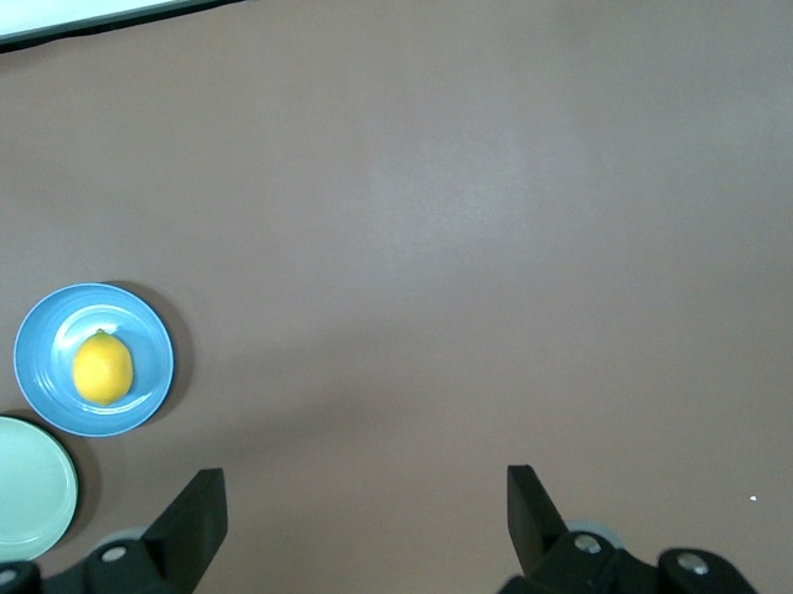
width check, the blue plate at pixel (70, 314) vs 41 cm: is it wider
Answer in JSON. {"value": false}
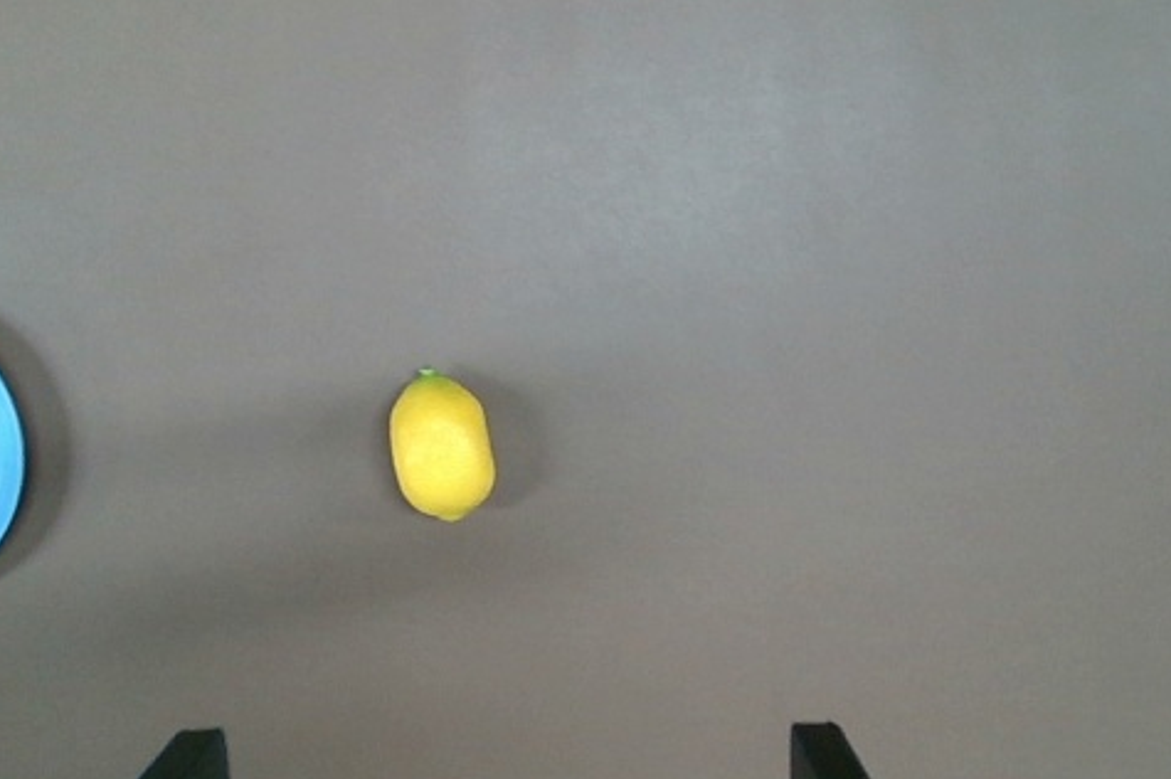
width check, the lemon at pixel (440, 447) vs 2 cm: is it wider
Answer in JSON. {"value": true}
